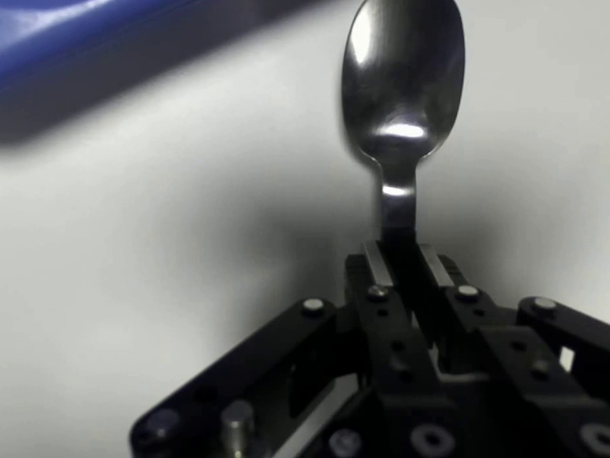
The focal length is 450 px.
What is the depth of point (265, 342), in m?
0.11
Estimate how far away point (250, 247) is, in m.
0.17
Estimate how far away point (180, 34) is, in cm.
15.3
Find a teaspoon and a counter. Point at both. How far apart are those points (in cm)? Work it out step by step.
Teaspoon: pixel (404, 70), depth ≈ 15.5 cm
Counter: pixel (127, 249), depth ≈ 16.1 cm
Gap across the image ≈ 11.6 cm
Depth gap = 16.1 − 15.5 = 0.6 cm
Distance = √(gap across the image² + depth gap²) = √(11.6² + 0.6²) = 11.6 cm
